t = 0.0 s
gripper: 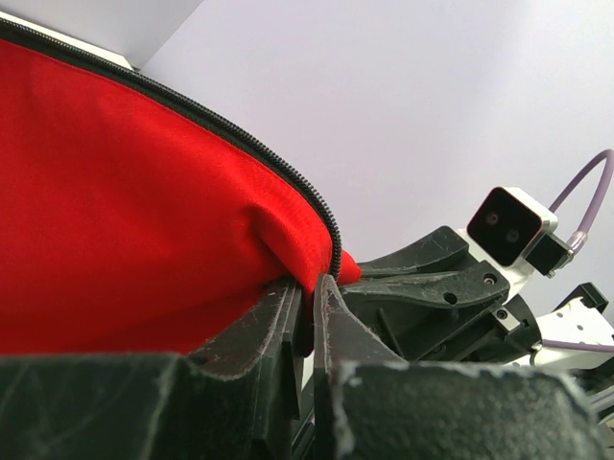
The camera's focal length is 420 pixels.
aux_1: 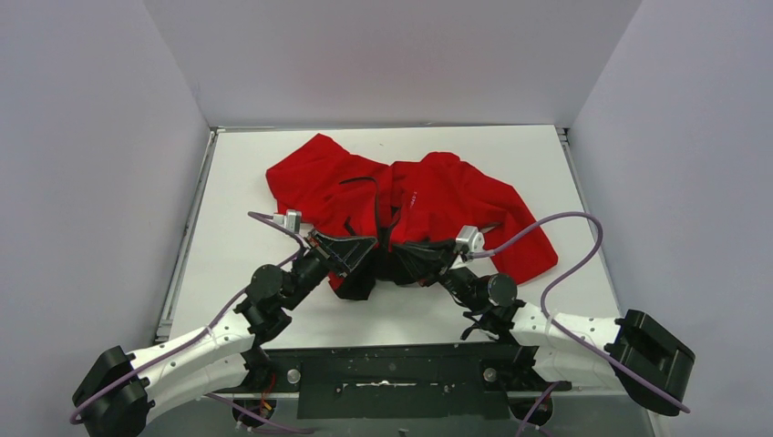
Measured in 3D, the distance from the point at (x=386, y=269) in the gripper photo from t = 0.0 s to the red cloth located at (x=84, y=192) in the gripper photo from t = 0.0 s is six inches.
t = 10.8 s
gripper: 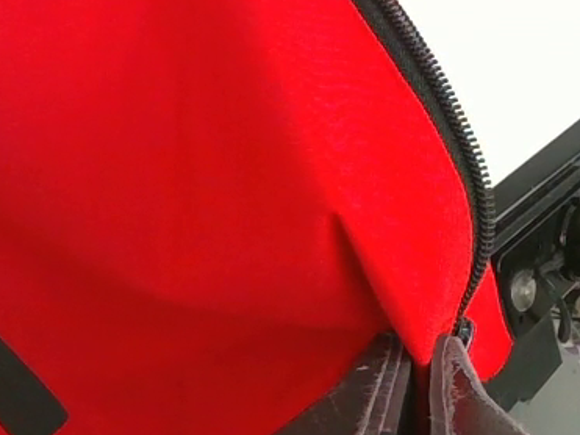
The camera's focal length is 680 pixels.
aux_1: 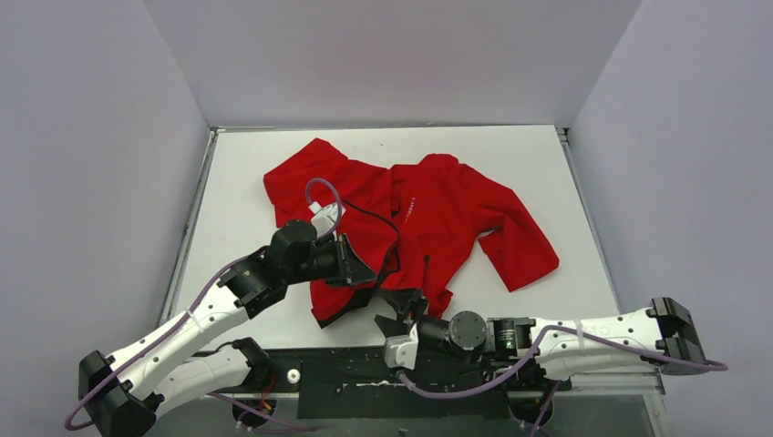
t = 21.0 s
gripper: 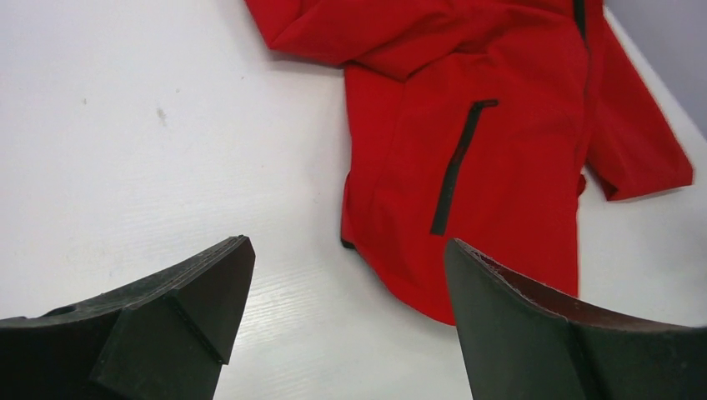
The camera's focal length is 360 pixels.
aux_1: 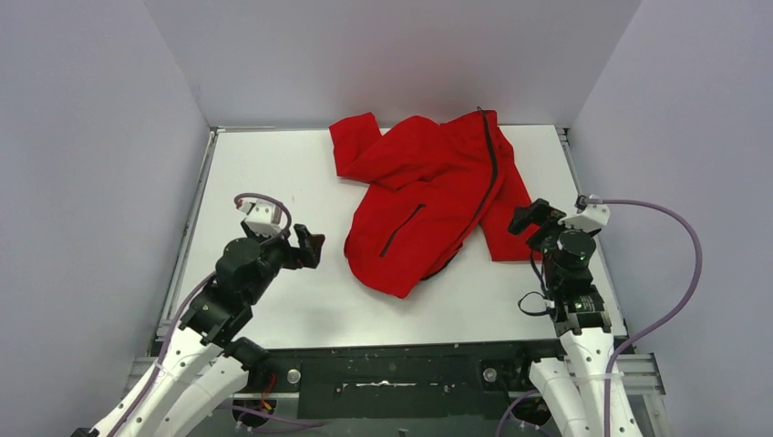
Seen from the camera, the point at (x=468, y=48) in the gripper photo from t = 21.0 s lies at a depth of nineteen inches.
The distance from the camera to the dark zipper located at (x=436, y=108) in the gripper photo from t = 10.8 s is six inches.
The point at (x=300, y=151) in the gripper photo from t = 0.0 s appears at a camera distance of thirty-two inches.
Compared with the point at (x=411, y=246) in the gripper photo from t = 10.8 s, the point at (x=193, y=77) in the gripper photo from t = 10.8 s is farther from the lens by two inches.
